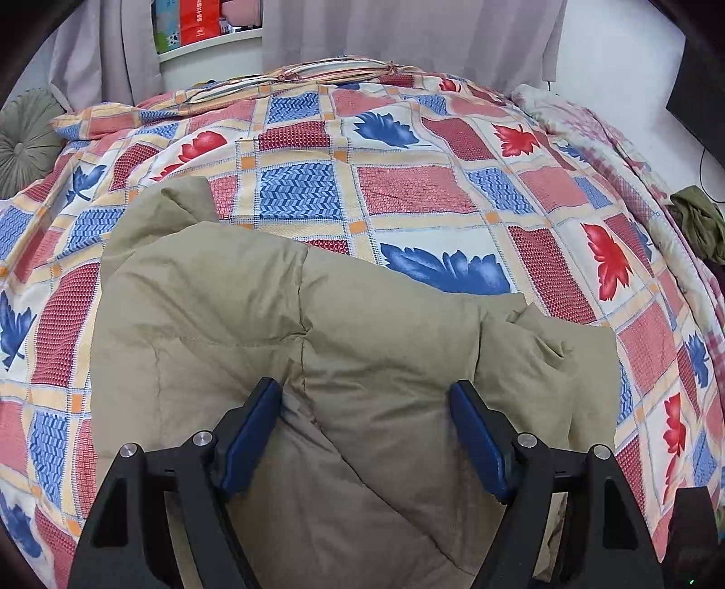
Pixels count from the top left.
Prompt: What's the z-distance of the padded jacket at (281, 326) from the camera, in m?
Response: 0.123 metres

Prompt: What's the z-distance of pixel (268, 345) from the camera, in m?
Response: 0.123 metres

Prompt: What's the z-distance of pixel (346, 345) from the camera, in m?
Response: 0.118 metres

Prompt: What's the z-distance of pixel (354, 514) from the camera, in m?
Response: 0.093 metres

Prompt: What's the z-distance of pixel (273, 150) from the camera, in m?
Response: 0.306 metres

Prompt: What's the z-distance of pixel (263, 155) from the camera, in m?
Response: 0.304 metres

